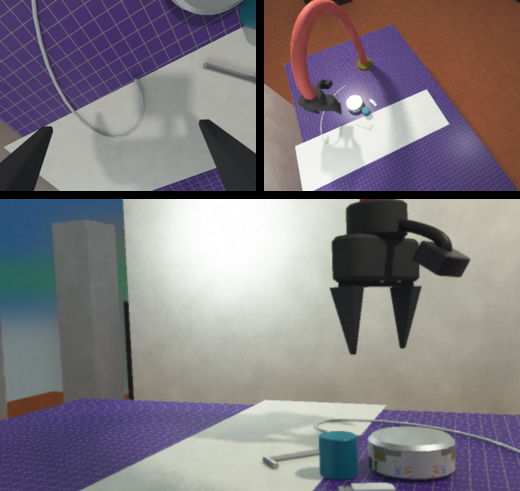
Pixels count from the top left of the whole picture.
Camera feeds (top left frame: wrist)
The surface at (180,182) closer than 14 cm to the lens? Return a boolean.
False

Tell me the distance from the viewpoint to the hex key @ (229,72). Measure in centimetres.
Approx. 21.7 cm

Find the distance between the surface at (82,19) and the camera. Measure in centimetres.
Approx. 18.7 cm

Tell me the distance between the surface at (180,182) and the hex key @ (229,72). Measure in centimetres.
Approx. 21.8 cm

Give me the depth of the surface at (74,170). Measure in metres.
Approx. 0.305 m

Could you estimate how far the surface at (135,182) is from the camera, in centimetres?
Approx. 32.7 cm

